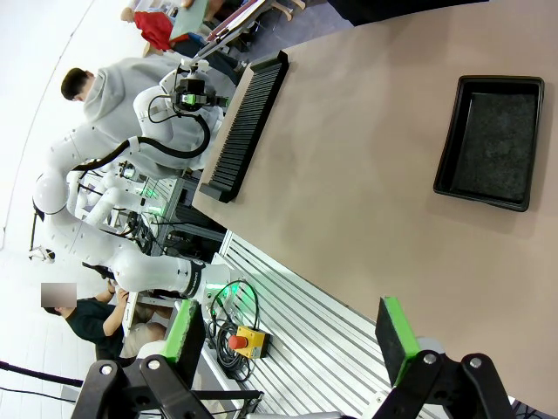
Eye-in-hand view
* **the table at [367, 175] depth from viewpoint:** 0.53 metres
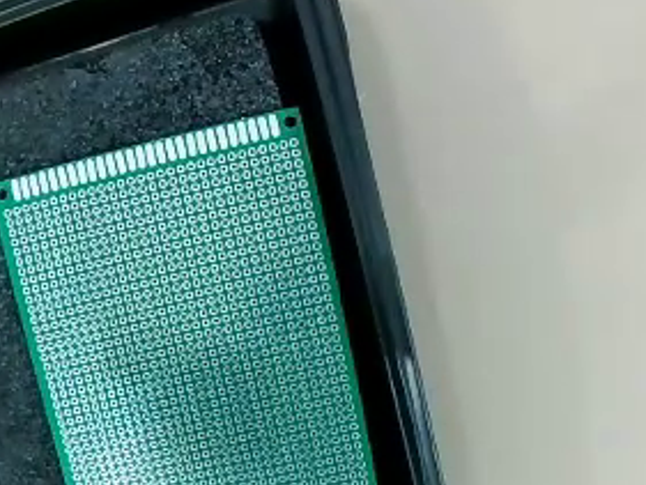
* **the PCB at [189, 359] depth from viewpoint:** 0.20 metres
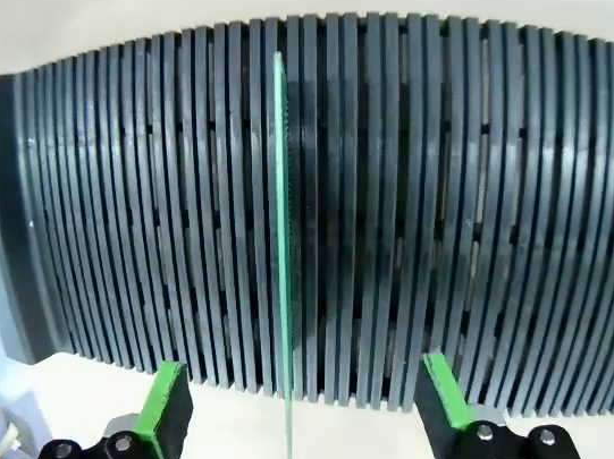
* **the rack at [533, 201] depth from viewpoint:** 0.15 metres
